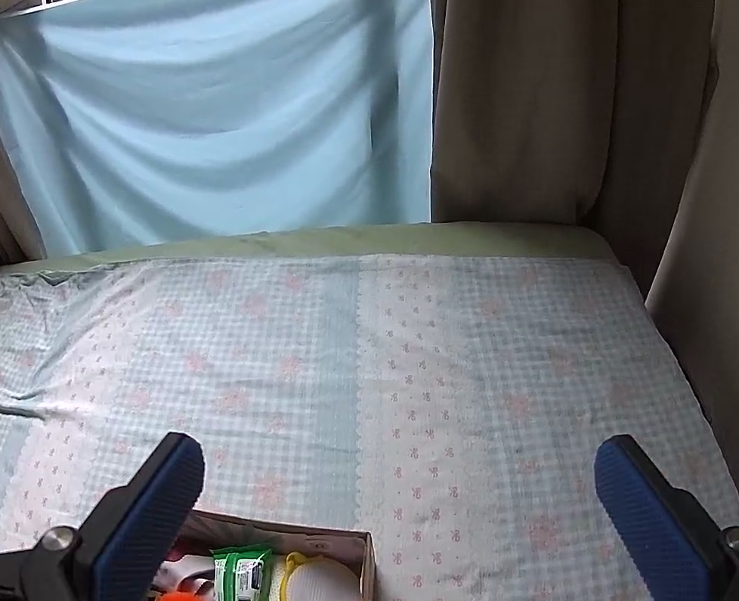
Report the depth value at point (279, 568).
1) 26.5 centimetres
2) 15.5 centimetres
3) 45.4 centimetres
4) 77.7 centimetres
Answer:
3
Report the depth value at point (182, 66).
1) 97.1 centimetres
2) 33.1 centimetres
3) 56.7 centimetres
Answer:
1
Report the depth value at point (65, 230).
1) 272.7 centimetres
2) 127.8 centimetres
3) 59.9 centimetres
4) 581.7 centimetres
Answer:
2
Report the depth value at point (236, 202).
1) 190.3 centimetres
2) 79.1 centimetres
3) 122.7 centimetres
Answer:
3
